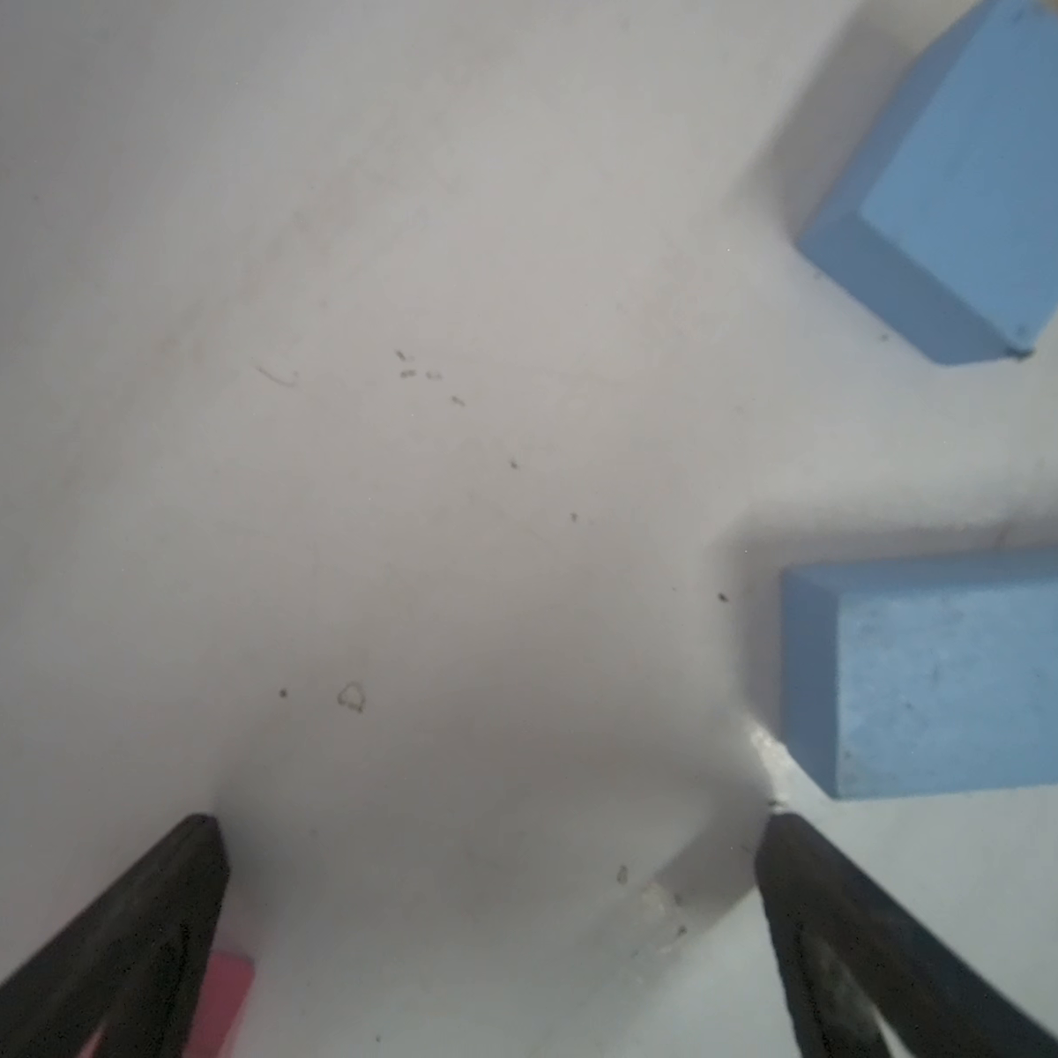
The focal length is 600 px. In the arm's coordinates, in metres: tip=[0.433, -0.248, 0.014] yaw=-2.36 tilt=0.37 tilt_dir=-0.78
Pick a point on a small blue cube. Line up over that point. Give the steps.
Small blue cube: pixel (1017, 145)
Spot straight below the gripper: (496, 845)
Gap right in the image ≈ 0.064 m
Gap up in the image ≈ 0.094 m
Image right, in the arm's axes = (cos(yaw), sin(yaw)) = (cos(-2.36), sin(-2.36)) = (-0.710, -0.704)
Image up, in the arm's axes = (-sin(yaw), cos(yaw)) = (0.704, -0.710)
Move = gap right · image right + gap up · image up = 0.064 · (-0.710, -0.704) + 0.094 · (0.704, -0.710) = (0.021, -0.112) m
Target = tip + move = (0.433, -0.248) + (0.021, -0.112) = (0.454, -0.360) m
Distance to move = √(0.021² + (-0.112)²) = 0.114 m
Lined up before moving (within 0.02 m)? 0.114 ≥ 0.02, so no
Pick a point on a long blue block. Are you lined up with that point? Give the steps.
Long blue block: pixel (1041, 666)
Spot straight below the gripper: (496, 845)
Gap right in the image ≈ 0.073 m
Gap up in the image ≈ 0.034 m
Image right, in the arm's axes = (cos(yaw), sin(yaw)) = (cos(-2.36), sin(-2.36)) = (-0.710, -0.704)
Image up, in the arm's axes = (-sin(yaw), cos(yaw)) = (0.704, -0.710)
Move = gap right · image right + gap up · image up = 0.073 · (-0.710, -0.704) + 0.034 · (0.704, -0.710) = (-0.028, -0.076) m
Target = tip + move = (0.433, -0.248) + (-0.028, -0.076) = (0.405, -0.324) m
Distance to move = √((-0.028)² + (-0.076)²) = 0.081 m
Lined up (within 0.02 m)? 0.081 ≥ 0.02, so no
